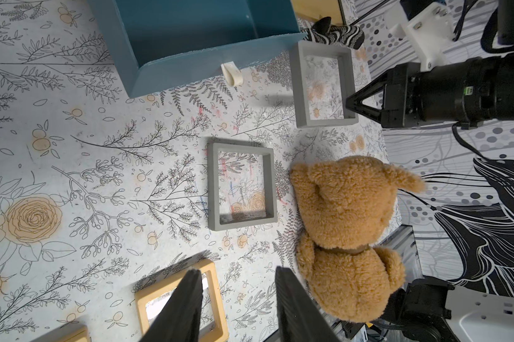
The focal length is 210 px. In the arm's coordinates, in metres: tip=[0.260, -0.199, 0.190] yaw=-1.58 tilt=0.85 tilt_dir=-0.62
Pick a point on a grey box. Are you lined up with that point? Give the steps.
Grey box: at (216, 147)
Going straight down, the gripper lands at: (149, 231)
Offset right in the picture ≈ 0.081 m
Offset up in the picture ≈ 0.103 m
Picture right, in the arm's axes = (cos(yaw), sin(yaw)) = (cos(-1.58), sin(-1.58)) = (-0.009, -1.000)
Picture up, in the arm's axes = (-sin(yaw), cos(yaw)) = (1.000, -0.009)
Move = offset right * picture right + offset up * picture up = 0.081 * (-0.009, -1.000) + 0.103 * (1.000, -0.009) = (0.102, -0.082) m
Goal = tip + move = (0.260, -0.199) + (0.102, -0.082) = (0.362, -0.281) m
Length of the move = sqrt(0.102^2 + (-0.082)^2) = 0.131 m
Lined up (within 0.02 m)? 0.131 >= 0.02, so no
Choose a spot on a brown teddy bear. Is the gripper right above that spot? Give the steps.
Brown teddy bear: at (345, 190)
Going straight down, the gripper lands at: (149, 231)
Offset right in the picture ≈ 0.254 m
Offset up in the picture ≈ 0.046 m
Picture right, in the arm's axes = (cos(yaw), sin(yaw)) = (cos(-1.58), sin(-1.58)) = (-0.009, -1.000)
Picture up, in the arm's axes = (-sin(yaw), cos(yaw)) = (1.000, -0.009)
Move = offset right * picture right + offset up * picture up = 0.254 * (-0.009, -1.000) + 0.046 * (1.000, -0.009) = (0.044, -0.254) m
Goal = tip + move = (0.260, -0.199) + (0.044, -0.254) = (0.304, -0.453) m
Length of the move = sqrt(0.044^2 + (-0.254)^2) = 0.258 m
Lined up (within 0.02 m)? 0.258 >= 0.02, so no
